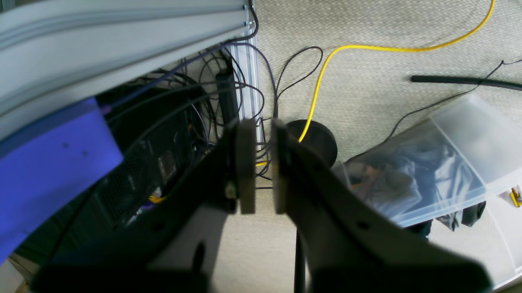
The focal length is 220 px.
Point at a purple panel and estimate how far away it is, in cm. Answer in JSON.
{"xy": [44, 162], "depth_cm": 11.2}
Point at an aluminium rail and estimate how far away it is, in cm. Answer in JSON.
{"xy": [122, 44], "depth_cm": 17.9}
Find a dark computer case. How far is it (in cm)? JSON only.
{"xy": [138, 171], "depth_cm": 47.5}
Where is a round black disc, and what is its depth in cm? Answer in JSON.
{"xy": [315, 141], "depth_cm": 70.7}
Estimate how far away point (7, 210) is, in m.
0.10
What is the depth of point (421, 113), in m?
0.64
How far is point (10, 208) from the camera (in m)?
0.10
